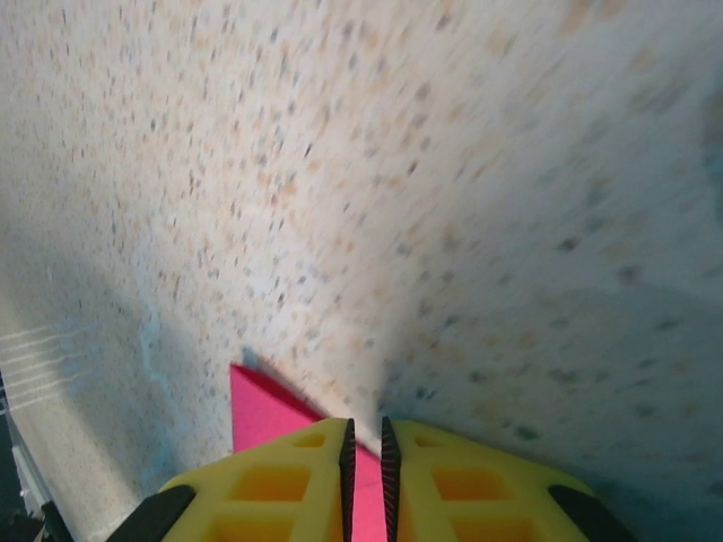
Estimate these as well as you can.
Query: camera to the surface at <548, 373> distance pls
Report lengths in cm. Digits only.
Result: 6.8
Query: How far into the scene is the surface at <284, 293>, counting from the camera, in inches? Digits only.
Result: 4.4
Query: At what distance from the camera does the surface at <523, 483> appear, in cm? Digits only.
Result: 6.2
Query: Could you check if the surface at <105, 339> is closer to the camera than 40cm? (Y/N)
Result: Y
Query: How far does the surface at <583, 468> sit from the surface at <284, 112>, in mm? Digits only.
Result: 88
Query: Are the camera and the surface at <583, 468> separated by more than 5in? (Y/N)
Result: N
